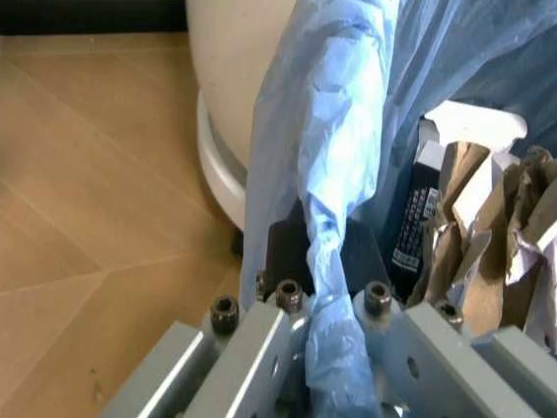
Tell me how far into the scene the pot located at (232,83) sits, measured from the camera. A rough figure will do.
about 0.33 m
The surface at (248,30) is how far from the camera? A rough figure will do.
about 0.28 m
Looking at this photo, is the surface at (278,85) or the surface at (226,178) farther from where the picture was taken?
the surface at (226,178)
